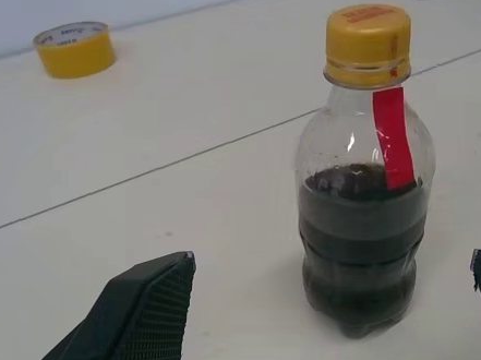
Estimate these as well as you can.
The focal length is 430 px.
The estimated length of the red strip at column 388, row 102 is 3.6 cm.
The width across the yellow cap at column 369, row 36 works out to 2.7 cm.
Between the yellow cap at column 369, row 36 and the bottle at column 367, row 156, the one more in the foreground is the yellow cap.
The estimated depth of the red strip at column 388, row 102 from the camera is 14.7 cm.
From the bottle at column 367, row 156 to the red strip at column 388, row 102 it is 2.1 cm.
